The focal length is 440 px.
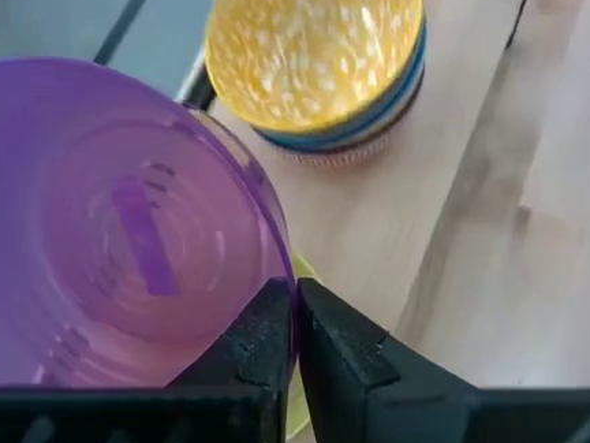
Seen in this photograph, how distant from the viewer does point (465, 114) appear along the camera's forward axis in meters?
0.315

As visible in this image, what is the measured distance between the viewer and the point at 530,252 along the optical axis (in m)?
0.323

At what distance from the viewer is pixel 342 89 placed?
0.227m

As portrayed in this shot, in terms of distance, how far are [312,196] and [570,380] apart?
20.3cm

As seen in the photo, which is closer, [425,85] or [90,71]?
[90,71]

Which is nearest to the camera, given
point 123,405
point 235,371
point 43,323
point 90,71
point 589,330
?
point 123,405

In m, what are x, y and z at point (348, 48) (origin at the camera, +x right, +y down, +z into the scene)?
(0.027, -0.090, 0.232)

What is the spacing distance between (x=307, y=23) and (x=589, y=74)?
237 millimetres

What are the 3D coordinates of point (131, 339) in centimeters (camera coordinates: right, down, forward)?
(-5.4, 3.9, 14.3)

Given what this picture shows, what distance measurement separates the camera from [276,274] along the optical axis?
0.125 metres

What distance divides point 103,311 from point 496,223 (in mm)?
283

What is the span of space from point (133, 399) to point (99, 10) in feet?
6.363

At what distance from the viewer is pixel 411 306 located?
32.9 centimetres

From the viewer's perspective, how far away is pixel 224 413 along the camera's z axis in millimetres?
35

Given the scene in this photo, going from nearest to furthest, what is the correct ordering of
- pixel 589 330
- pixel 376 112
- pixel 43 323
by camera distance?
pixel 43 323, pixel 376 112, pixel 589 330

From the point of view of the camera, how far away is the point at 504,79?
361mm

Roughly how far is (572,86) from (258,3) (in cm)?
25.0

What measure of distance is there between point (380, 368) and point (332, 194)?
0.258 metres

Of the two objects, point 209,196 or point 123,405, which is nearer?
point 123,405

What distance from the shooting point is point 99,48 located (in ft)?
5.126

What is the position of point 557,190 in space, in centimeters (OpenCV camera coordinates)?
(18.5, -2.2, 33.0)

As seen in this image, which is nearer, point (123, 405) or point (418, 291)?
point (123, 405)

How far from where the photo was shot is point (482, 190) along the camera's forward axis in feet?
1.116
